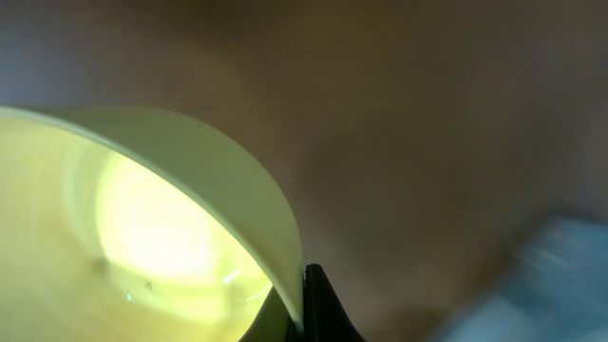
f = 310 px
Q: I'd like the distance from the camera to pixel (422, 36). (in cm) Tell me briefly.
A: Roughly 26.9 cm.
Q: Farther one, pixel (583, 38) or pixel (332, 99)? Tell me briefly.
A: The more distant is pixel (583, 38).
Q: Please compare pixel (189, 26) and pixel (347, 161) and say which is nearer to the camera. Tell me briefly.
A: Pixel (189, 26) is nearer the lens.
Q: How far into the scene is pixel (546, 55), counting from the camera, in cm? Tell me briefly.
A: Around 29.8 cm.
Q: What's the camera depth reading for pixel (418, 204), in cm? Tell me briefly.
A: 29.6 cm.
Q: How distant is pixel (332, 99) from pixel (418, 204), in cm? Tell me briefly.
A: Somewhere around 13.1 cm.
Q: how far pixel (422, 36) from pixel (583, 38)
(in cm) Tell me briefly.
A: roughly 17.8 cm
